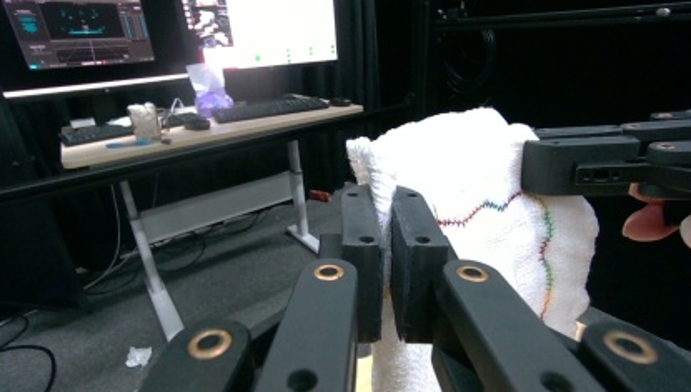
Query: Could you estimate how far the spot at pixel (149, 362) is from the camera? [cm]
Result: 124.6
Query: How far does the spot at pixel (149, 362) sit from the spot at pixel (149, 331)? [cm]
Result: 17.1
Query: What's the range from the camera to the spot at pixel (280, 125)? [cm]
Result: 121.3
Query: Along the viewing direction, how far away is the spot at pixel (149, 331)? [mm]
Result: 1387
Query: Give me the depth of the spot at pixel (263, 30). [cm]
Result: 145.5
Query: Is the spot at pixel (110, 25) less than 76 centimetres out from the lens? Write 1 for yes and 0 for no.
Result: 0
